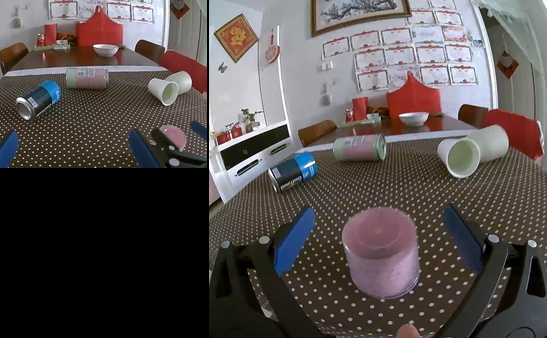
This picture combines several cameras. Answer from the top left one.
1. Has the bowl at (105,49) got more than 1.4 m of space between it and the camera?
Nope
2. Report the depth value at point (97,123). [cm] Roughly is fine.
35
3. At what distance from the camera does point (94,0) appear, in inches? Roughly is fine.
52
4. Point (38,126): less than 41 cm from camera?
Yep
